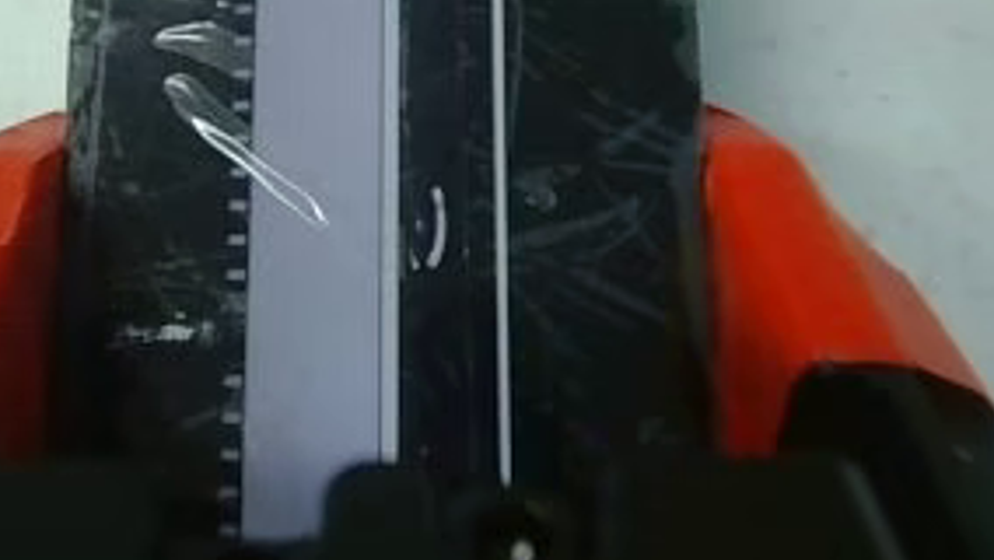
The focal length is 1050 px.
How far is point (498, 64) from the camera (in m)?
0.104
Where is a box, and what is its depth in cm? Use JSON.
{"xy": [383, 71], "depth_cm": 10.5}
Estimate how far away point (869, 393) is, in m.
0.079
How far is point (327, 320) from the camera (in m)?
0.100
